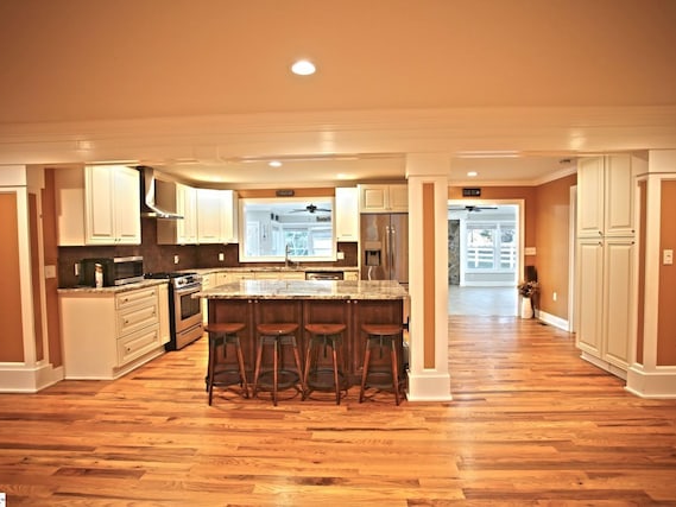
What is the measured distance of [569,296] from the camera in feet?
17.8

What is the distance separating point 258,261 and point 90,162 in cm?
352

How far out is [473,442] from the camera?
8.13 ft

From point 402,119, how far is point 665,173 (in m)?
2.21

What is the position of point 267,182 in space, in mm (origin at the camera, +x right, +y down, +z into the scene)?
(-1191, -1214, 6385)

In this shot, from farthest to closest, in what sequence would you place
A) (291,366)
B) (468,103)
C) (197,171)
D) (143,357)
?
(197,171)
(143,357)
(291,366)
(468,103)

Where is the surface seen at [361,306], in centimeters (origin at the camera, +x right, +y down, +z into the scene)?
(22, 48, 340)

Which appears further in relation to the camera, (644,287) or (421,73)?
(644,287)

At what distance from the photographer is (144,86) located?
2589mm

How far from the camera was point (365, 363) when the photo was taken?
3.12 m

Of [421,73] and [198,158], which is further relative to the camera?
[198,158]

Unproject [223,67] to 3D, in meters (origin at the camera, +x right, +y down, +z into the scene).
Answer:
(-0.71, -1.16, 2.34)

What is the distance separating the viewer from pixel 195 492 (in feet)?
6.67

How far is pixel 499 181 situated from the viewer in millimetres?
6367

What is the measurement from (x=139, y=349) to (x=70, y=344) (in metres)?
0.62

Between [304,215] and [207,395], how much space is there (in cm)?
502

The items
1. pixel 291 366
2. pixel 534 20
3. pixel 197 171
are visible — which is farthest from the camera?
pixel 197 171

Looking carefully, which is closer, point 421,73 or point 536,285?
point 421,73

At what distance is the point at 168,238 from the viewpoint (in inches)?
210

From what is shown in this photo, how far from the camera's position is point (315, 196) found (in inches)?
257

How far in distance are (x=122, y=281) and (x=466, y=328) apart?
4674 mm

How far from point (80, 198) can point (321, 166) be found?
2.75 meters

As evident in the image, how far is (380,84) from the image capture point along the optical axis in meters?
2.59
